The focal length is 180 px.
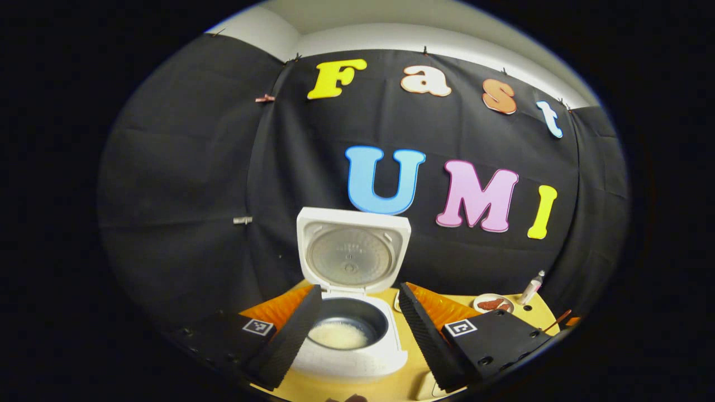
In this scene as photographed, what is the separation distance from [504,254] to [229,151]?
4.518ft

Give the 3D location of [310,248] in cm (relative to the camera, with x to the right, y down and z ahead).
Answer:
(-11.2, 11.3, 39.2)

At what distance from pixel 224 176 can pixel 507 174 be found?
1258mm

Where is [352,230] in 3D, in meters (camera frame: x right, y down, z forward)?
(-0.014, 0.061, 0.366)

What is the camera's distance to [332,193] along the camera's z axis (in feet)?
2.531

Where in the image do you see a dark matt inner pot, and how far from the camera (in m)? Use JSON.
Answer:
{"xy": [347, 321], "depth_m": 0.401}

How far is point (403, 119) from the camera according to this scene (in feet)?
2.190

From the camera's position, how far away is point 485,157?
58.5 centimetres

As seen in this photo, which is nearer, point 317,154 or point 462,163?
point 462,163

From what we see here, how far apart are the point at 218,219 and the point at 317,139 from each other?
63.0 cm

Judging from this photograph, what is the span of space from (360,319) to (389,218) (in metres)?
0.335

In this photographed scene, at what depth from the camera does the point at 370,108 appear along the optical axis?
69.6 centimetres

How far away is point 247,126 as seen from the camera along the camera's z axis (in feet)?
2.261

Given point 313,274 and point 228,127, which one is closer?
point 313,274

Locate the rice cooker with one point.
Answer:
[357, 357]

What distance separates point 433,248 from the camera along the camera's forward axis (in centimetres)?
68.1

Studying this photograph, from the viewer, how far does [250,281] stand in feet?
2.495

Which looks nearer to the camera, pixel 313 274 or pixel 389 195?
pixel 313 274

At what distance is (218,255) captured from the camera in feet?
2.036
